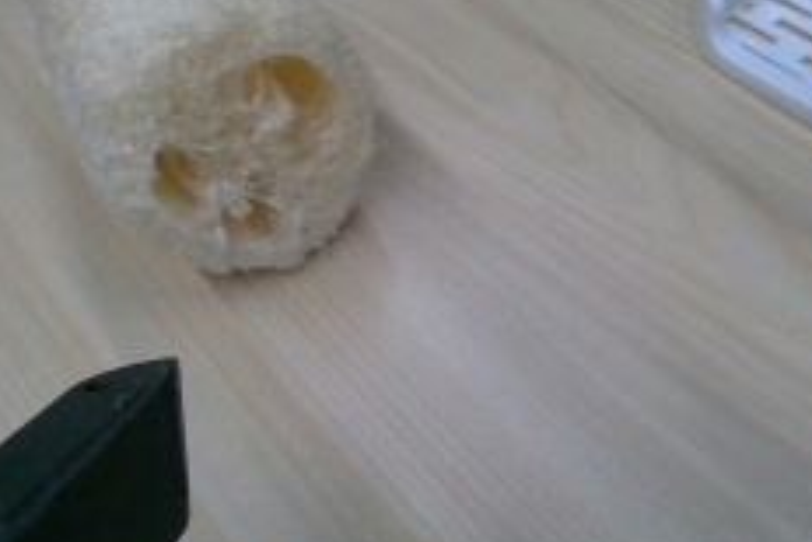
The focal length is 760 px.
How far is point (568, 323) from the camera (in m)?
0.17
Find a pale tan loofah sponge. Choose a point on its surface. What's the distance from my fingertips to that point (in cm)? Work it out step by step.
Where the fingertips would meet: pixel (489, 383), depth ≈ 11.2 cm
Pale tan loofah sponge: pixel (204, 75), depth ≈ 14.7 cm
Forward = object depth − fingertip depth = 14.7 − 11.2 = 3.5 cm
Right of the fingertips ≈ -5.2 cm
Down from the fingertips ≈ -5.8 cm
Distance = √(forward² + right² + down²) = √(3.5² + (-5.2)² + (-5.8)²) = 8.5 cm
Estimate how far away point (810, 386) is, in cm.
16.2
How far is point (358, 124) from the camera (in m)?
0.17
